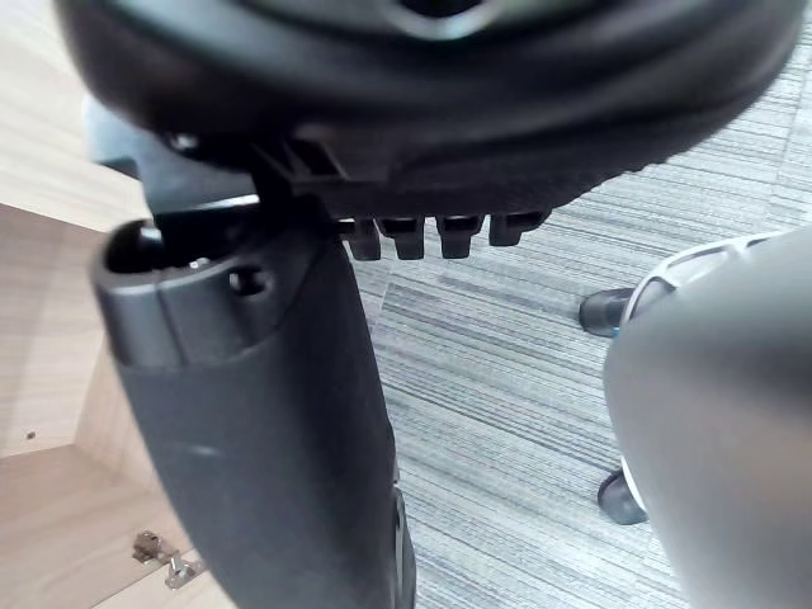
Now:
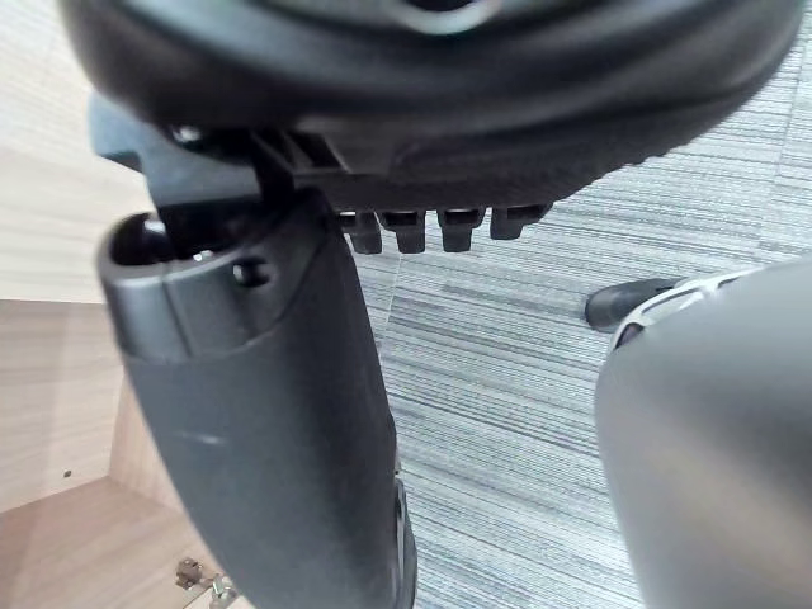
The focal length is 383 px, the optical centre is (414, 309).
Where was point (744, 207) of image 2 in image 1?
[739, 223]
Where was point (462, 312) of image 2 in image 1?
[456, 304]
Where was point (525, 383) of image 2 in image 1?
[514, 380]
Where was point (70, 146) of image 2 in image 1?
hidden
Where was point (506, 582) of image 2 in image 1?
[478, 585]
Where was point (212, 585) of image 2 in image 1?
[170, 561]
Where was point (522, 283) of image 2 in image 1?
[518, 280]
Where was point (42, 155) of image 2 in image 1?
[59, 66]
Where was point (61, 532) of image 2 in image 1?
[17, 492]
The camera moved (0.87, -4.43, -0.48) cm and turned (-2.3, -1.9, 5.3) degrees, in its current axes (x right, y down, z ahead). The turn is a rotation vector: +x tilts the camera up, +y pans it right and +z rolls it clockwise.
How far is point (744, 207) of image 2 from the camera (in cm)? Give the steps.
In image 1: (739, 223)
Lens distortion: small
Without the rotation = (739, 223) rotated by (2.3, 1.9, -5.3) degrees = (755, 172)
Shift in y = 172 - 207 = -35 px
Pixels from centre = 172 - 309 = -137 px
Depth = (focal length × move down - pixels from centre × move ahead) / shift = (383 × (-4.43) - (-137) × (-0.48)) / (-35) = (-1696.69 - 65.76) / (-35) = -1762.45 / (-35) = 50.4 cm
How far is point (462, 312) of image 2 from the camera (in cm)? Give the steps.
In image 1: (456, 304)
Lens distortion: small
Without the rotation = (456, 304) rotated by (2.3, 1.9, -5.3) degrees = (468, 284)
Shift in y = 284 - 312 = -28 px
Pixels from centre = 284 - 309 = -25 px
Depth = (focal length × move down - pixels from centre × move ahead) / shift = (383 × (-4.43) - (-25) × (-0.48)) / (-28) = (-1696.69 - 12) / (-28) = -1708.69 / (-28) = 61.0 cm
